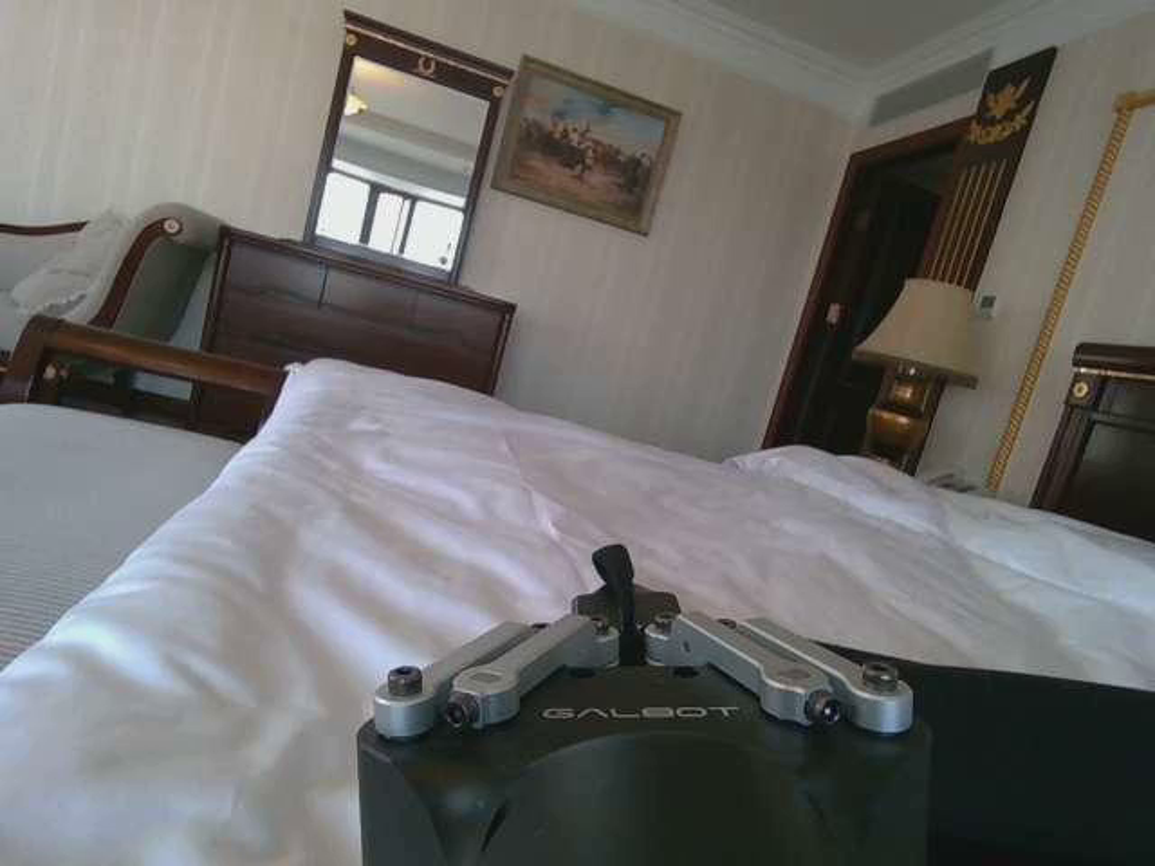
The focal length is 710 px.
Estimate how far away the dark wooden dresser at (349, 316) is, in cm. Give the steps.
Real span: about 112.3 cm
Endpoints: (213, 288), (501, 349)
Apparent span = sqrt((501 - 213)^2 + (349 - 288)^2) = 294 px
Depth = focal length * real span / apparent span = 710 * 112.3 / 294 = 271.2 cm
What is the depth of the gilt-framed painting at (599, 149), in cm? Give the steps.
Real span: about 79.3 cm
Endpoints: (506, 121), (665, 170)
Apparent span = sqrt((665 - 506)^2 + (170 - 121)^2) = 166 px
Depth = focal length * real span / apparent span = 710 * 79.3 / 166 = 339.2 cm
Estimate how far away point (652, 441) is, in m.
3.747
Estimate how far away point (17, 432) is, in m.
1.066
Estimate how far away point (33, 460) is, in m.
0.967
